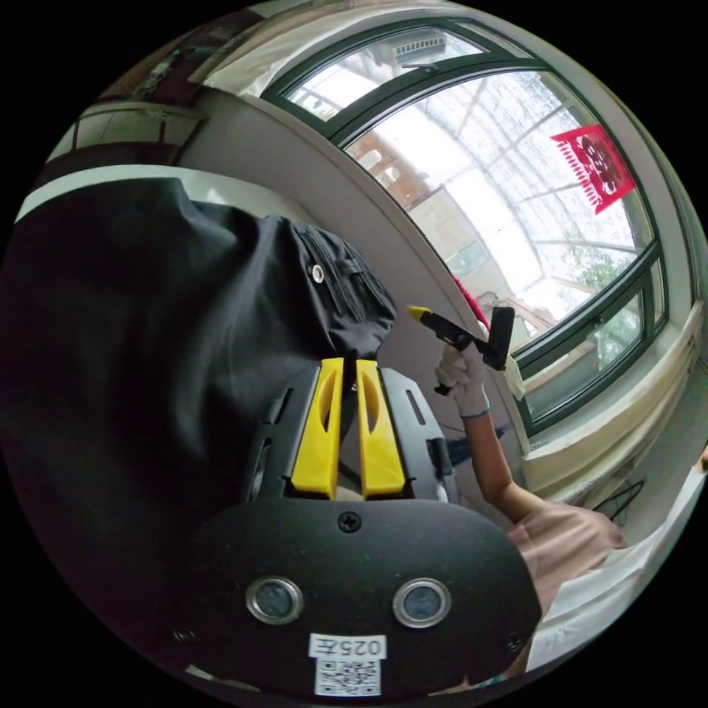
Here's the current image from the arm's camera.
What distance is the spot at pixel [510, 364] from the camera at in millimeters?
614 millimetres
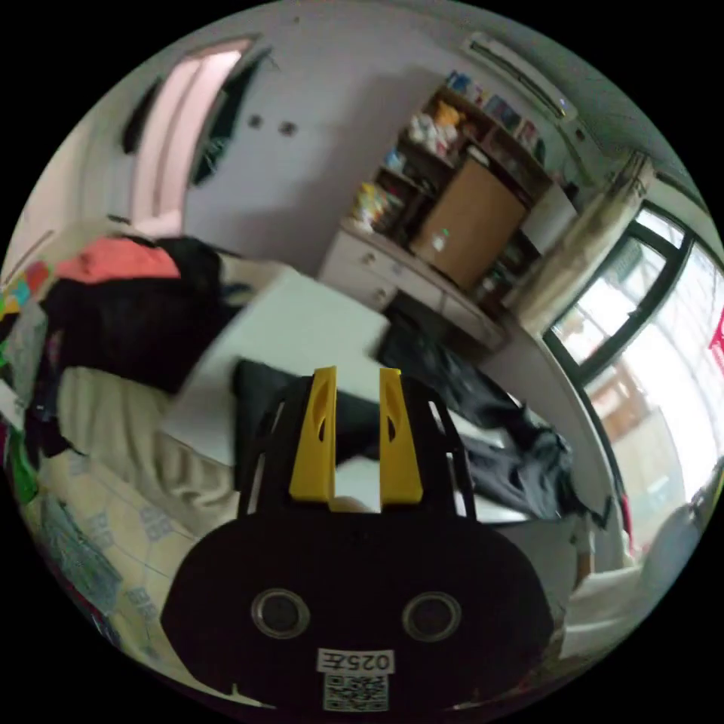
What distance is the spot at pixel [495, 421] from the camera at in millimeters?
552 millimetres
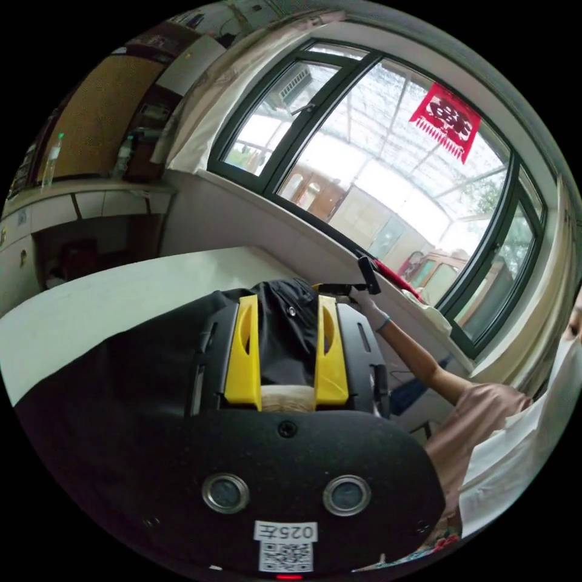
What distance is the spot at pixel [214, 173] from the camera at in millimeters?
886 millimetres
